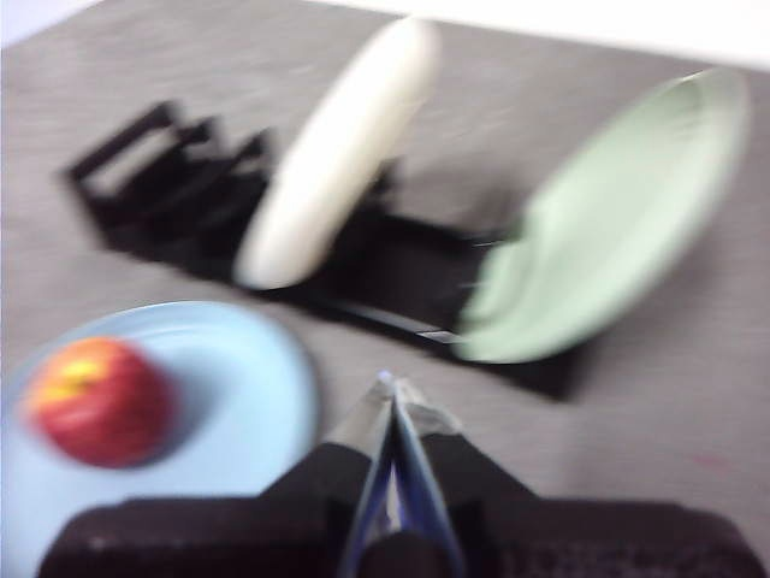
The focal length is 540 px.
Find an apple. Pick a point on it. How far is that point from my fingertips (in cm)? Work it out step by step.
Where the fingertips would meet: at (394, 392), depth ≈ 13.4 cm
Apple: at (100, 400), depth ≈ 28.2 cm
Forward = object depth - fingertip depth = 28.2 - 13.4 = 14.8 cm
Right of the fingertips ≈ -15.2 cm
Down from the fingertips ≈ 3.3 cm
Distance = √(forward² + right² + down²) = √(14.8² + (-15.2)² + 3.3²) = 21.5 cm
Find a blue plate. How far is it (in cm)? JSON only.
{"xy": [238, 370], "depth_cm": 36.5}
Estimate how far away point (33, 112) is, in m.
0.621
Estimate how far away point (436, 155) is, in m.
0.537
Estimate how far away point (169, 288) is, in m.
0.429
